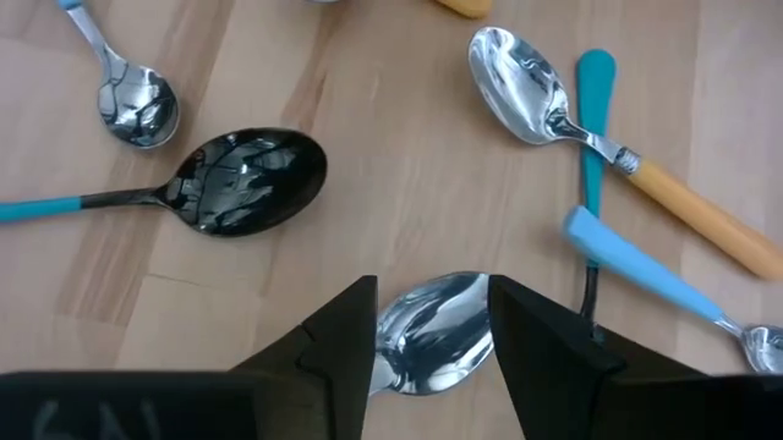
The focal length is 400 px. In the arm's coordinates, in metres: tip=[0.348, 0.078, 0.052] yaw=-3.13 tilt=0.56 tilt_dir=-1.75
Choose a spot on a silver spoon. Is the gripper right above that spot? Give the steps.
Silver spoon: at (433, 340)
Where the gripper would land: (406, 292)
Error right in the image ≈ 0.010 m
Error up in the image ≈ -0.017 m
Image right, in the arm's axes = (cos(yaw), sin(yaw)) = (cos(-3.13), sin(-3.13)) = (-1.000, -0.012)
Image up, in the arm's axes = (-sin(yaw), cos(yaw)) = (0.012, -1.000)
Move = error right * image right + error up * image up = 0.010 * (-1.000, -0.012) + (-0.017) * (0.012, -1.000) = (-0.010, 0.017) m
New position = tip + move = (0.348, 0.078) + (-0.010, 0.017) = (0.338, 0.095) m
Length of the move = sqrt((-0.010)^2 + 0.017^2) = 0.01972 m
Lined up (within 0.02 m)? 0.01972 < 0.02, so yes
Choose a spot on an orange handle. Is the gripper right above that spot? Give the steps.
Orange handle: at (743, 243)
Where the gripper would land: (406, 292)
Error right in the image ≈ 0.166 m
Error up in the image ≈ 0.024 m
Image right, in the arm's axes = (cos(yaw), sin(yaw)) = (cos(-3.13), sin(-3.13)) = (-1.000, -0.012)
Image up, in the arm's axes = (-sin(yaw), cos(yaw)) = (0.012, -1.000)
Move = error right * image right + error up * image up = 0.166 * (-1.000, -0.012) + 0.024 * (0.012, -1.000) = (-0.166, -0.026) m
New position = tip + move = (0.348, 0.078) + (-0.166, -0.026) = (0.182, 0.052) m
Length of the move = sqrt((-0.166)^2 + (-0.026)^2) = 0.168 m
Lined up (within 0.02 m)? 0.168 >= 0.02, so no
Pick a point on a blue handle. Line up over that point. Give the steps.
Blue handle: at (600, 243)
Where the gripper would land: (406, 292)
Error right in the image ≈ 0.081 m
Error up in the image ≈ 0.020 m
Image right, in the arm's axes = (cos(yaw), sin(yaw)) = (cos(-3.13), sin(-3.13)) = (-1.000, -0.012)
Image up, in the arm's axes = (-sin(yaw), cos(yaw)) = (0.012, -1.000)
Move = error right * image right + error up * image up = 0.081 * (-1.000, -0.012) + 0.020 * (0.012, -1.000) = (-0.081, -0.021) m
New position = tip + move = (0.348, 0.078) + (-0.081, -0.021) = (0.267, 0.057) m
Length of the move = sqrt((-0.081)^2 + (-0.021)^2) = 0.084 m
Already lined up (within 0.02 m)? 0.084 >= 0.02, so no
